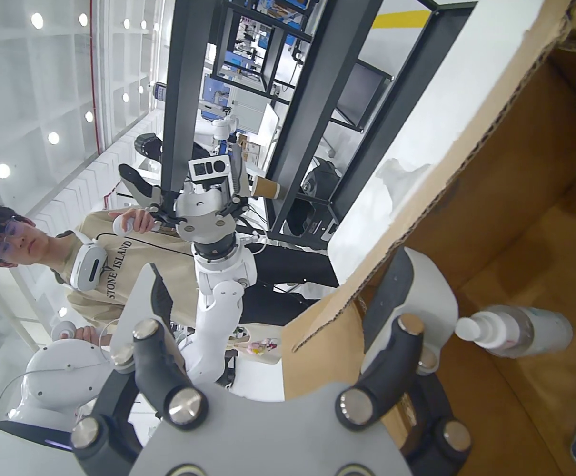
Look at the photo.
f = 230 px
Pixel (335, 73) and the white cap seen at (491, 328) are 547 mm apart.
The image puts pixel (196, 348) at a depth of 440 mm.
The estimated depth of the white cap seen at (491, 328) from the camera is 164 mm.
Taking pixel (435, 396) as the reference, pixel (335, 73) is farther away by 426 mm.
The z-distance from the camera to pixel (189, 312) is 754 mm.
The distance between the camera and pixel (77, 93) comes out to 3476 mm.
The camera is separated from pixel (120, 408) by 63 mm.
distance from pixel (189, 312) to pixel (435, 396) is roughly 806 mm
